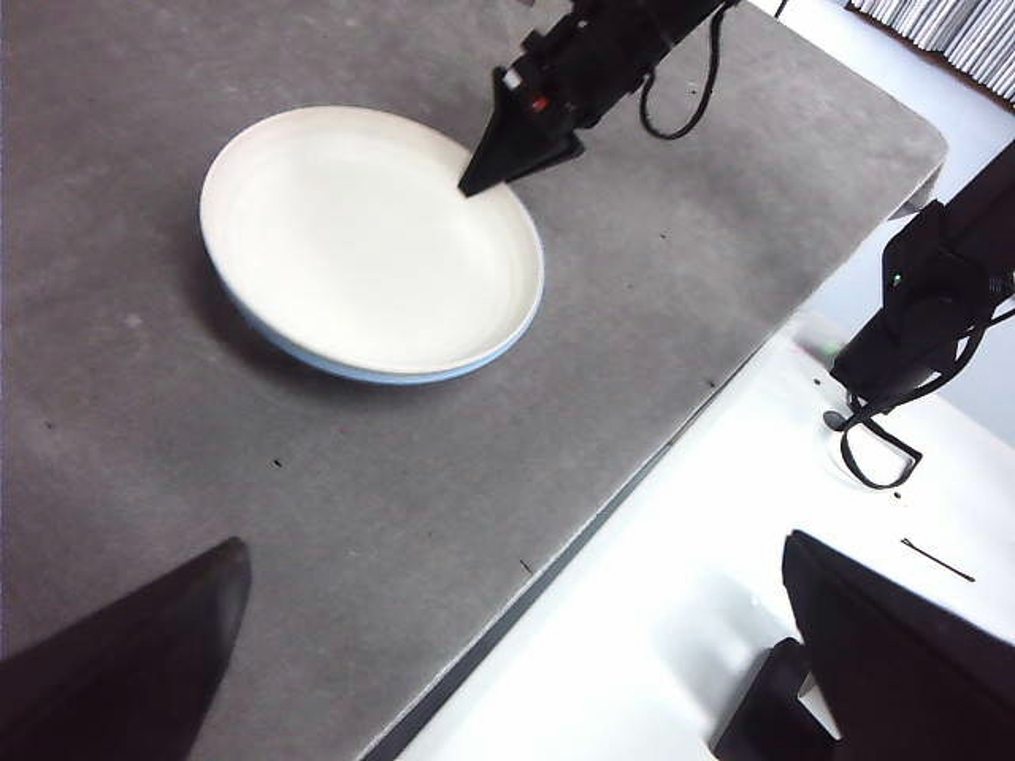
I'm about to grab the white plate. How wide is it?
224 mm

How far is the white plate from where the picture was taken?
Approximately 492 mm.

